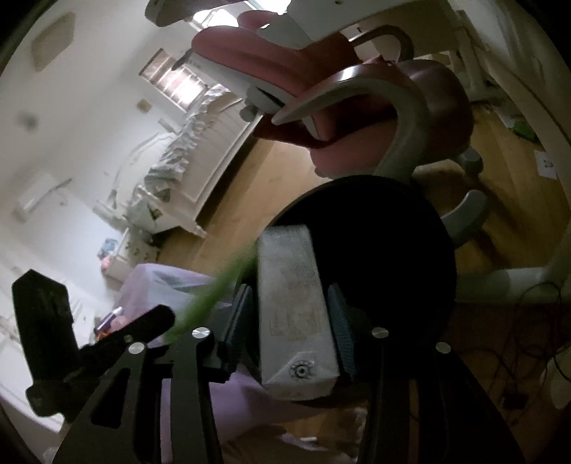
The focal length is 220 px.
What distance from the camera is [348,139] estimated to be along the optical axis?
396 mm

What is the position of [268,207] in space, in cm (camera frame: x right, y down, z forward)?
(-11.1, -19.2, 135.5)

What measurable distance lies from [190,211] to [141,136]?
2610mm

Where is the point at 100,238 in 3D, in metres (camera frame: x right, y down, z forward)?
(-2.655, 0.002, 2.348)

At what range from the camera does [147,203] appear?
73.01 inches

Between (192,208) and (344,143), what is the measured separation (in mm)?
1557

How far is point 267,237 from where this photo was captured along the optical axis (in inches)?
5.63

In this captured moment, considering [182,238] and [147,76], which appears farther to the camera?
[147,76]

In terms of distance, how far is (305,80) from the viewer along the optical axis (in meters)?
0.306

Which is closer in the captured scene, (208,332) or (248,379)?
(208,332)

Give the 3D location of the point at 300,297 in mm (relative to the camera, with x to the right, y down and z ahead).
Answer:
(7, 30, 111)

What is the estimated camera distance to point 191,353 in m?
0.066

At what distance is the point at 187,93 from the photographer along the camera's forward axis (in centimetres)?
312.7

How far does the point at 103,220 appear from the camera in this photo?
8.300 ft

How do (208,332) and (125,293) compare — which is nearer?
(208,332)

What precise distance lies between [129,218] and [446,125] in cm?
360.2

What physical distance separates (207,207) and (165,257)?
847 millimetres

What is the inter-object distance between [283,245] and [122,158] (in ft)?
12.969

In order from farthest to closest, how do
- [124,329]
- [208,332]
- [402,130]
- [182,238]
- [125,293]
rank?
[182,238] > [125,293] > [402,130] > [124,329] > [208,332]

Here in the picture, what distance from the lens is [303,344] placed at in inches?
3.63

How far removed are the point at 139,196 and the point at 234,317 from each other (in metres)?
3.336

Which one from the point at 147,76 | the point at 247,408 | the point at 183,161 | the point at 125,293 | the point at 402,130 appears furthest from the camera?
the point at 147,76

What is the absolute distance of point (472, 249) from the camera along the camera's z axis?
1.696 feet
